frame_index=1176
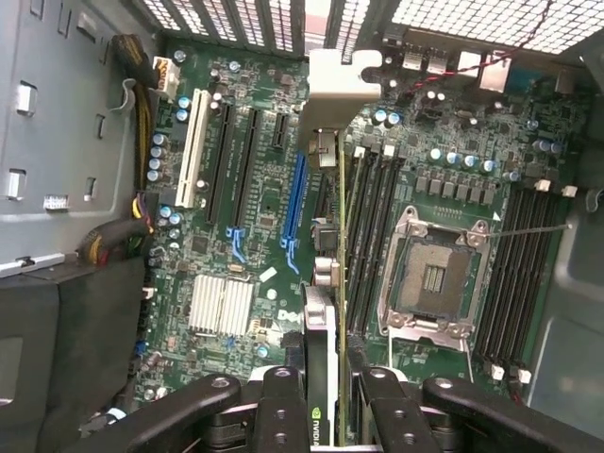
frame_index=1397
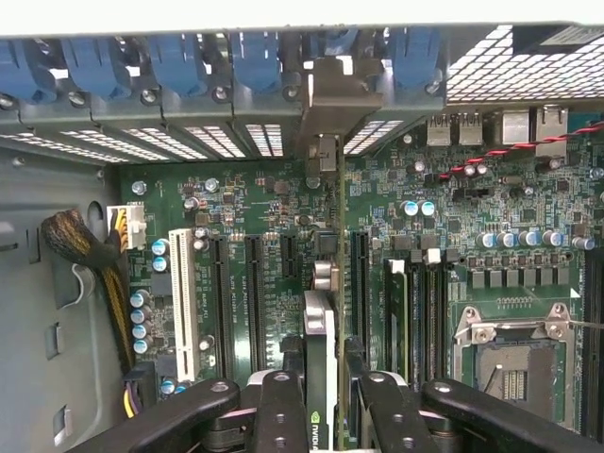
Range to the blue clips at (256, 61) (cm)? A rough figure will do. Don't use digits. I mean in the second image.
nine centimetres
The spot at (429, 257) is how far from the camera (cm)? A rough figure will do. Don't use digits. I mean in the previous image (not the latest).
twenty-eight centimetres
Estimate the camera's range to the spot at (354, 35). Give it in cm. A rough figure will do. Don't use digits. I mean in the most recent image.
ten centimetres
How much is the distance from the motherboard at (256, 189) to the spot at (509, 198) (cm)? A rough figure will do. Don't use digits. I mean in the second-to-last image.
nineteen centimetres
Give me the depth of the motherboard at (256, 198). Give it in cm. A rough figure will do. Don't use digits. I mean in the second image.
twenty-two centimetres
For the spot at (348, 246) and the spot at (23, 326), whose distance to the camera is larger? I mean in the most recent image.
the spot at (348, 246)
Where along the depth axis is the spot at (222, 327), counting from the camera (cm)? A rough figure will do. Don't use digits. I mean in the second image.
twenty-two centimetres
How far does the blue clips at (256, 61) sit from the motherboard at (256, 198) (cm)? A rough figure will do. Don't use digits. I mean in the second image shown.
thirteen centimetres
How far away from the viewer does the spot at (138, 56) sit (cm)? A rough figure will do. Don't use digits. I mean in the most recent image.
ten centimetres
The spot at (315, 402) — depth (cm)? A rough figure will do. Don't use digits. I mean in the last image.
fourteen centimetres
